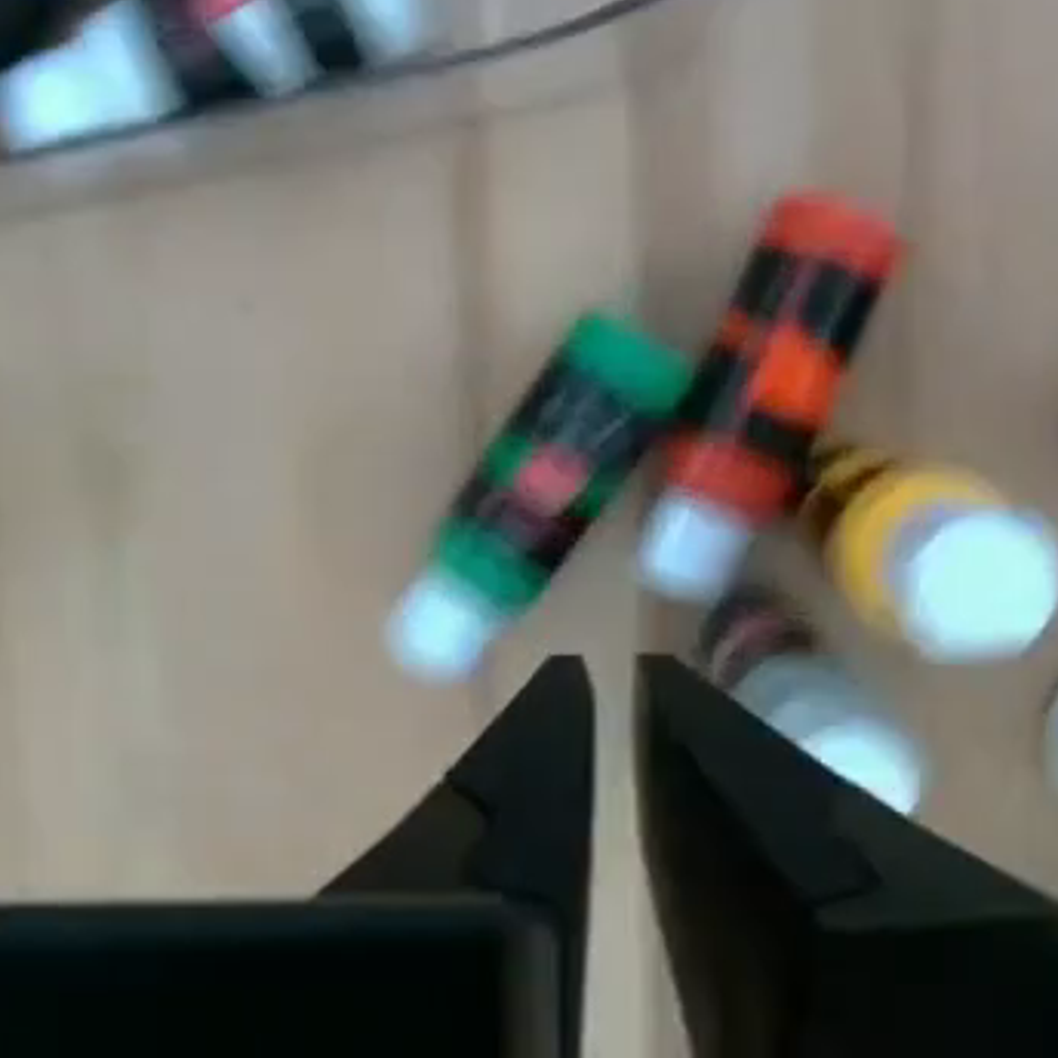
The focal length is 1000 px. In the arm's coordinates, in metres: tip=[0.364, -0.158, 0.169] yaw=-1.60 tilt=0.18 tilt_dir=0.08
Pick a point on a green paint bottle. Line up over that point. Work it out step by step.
Green paint bottle: at (579, 432)
Going straight down, the gripper lands at: (565, 501)
Gap right in the image ~ 0.003 m
Gap up in the image ~ 0.017 m
Image right, in the arm's axes = (cos(yaw), sin(yaw)) = (cos(-1.60), sin(-1.60)) = (-0.029, -1.000)
Image up, in the arm's axes = (-sin(yaw), cos(yaw)) = (1.000, -0.029)
Move = gap right * image right + gap up * image up = 0.003 * (-0.029, -1.000) + 0.017 * (1.000, -0.029) = (0.017, -0.003) m
New position = tip + move = (0.364, -0.158) + (0.017, -0.003) = (0.381, -0.161) m
Length of the move = sqrt(0.017**2 + (-0.003)**2) = 0.017 m
Lined up before moving (within 0.02 m)? 0.017 < 0.02, so yes
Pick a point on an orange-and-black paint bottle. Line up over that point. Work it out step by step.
Orange-and-black paint bottle: at (758, 407)
Going straight down, the gripper lands at: (565, 501)
Gap right in the image ~ 0.044 m
Gap up in the image ~ 0.023 m
Image right, in the arm's axes = (cos(yaw), sin(yaw)) = (cos(-1.60), sin(-1.60)) = (-0.029, -1.000)
Image up, in the arm's axes = (-sin(yaw), cos(yaw)) = (1.000, -0.029)
Move = gap right * image right + gap up * image up = 0.044 * (-0.029, -1.000) + 0.023 * (1.000, -0.029) = (0.022, -0.045) m
New position = tip + move = (0.364, -0.158) + (0.022, -0.045) = (0.386, -0.203) m
Length of the move = sqrt(0.022**2 + (-0.045)**2) = 0.050 m
Lined up before moving (within 0.02 m)? 0.050 >= 0.02, so no
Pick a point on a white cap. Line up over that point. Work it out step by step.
White cap: at (696, 533)
Going straight down, the gripper lands at: (565, 501)
Gap right in the image ~ 0.031 m
Gap up in the image ~ -0.008 m
Image right, in the arm's axes = (cos(yaw), sin(yaw)) = (cos(-1.60), sin(-1.60)) = (-0.029, -1.000)
Image up, in the arm's axes = (-sin(yaw), cos(yaw)) = (1.000, -0.029)
Move = gap right * image right + gap up * image up = 0.031 * (-0.029, -1.000) + (-0.008) * (1.000, -0.029) = (-0.009, -0.031) m
New position = tip + move = (0.364, -0.158) + (-0.009, -0.031) = (0.355, -0.189) m
Length of the move = sqrt((-0.009)**2 + (-0.031)**2) = 0.032 m
Lined up before moving (within 0.02 m)? 0.032 >= 0.02, so no
